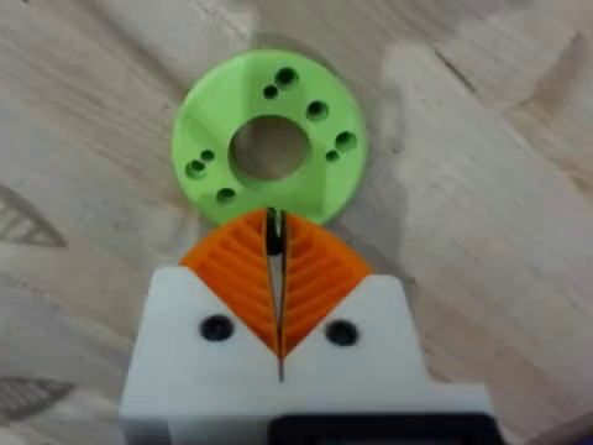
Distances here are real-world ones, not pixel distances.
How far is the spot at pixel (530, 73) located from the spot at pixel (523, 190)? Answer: Just about 6.0 centimetres.
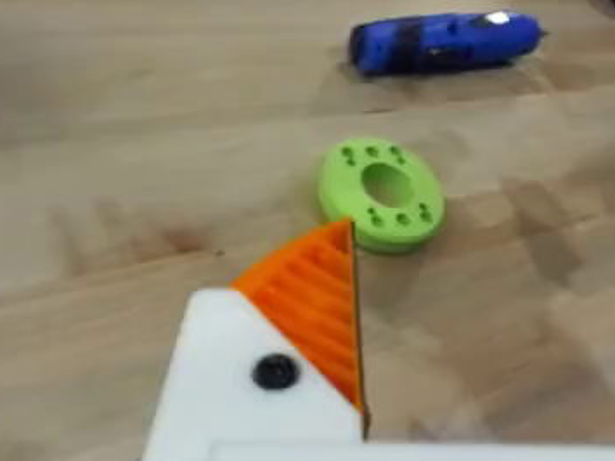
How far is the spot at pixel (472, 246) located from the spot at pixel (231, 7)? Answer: Just about 26.9 centimetres.
